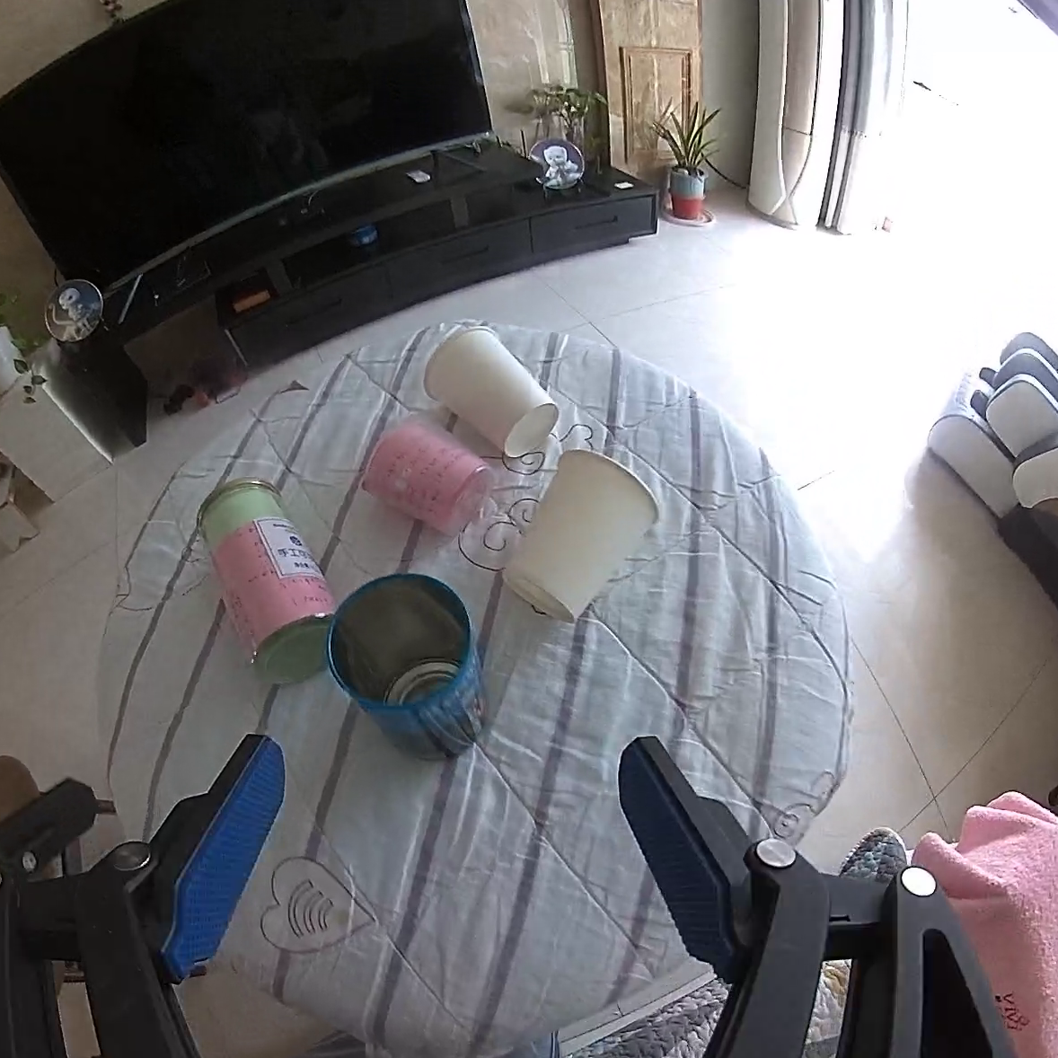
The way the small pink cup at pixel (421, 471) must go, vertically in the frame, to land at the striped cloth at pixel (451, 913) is down.
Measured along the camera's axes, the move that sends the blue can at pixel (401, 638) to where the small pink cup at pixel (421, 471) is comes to 0.5 centimetres right, 10.2 centimetres up and 9.2 centimetres forward.
